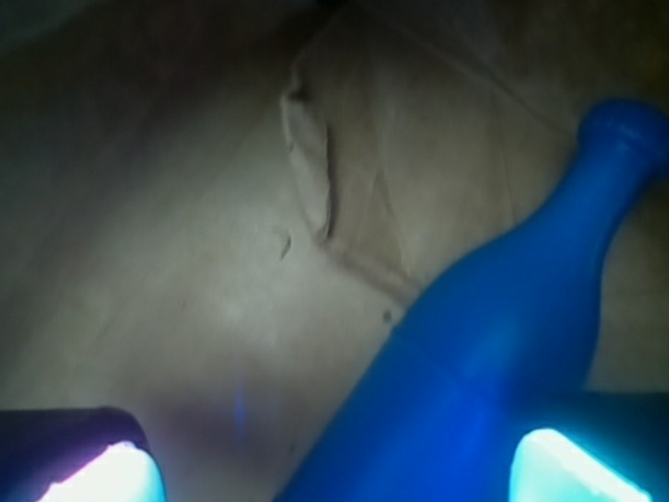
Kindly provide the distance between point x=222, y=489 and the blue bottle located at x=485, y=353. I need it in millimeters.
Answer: About 66 millimeters.
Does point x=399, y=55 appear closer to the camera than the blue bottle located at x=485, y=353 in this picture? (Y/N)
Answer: N.
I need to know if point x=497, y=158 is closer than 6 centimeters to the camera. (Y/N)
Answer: N.
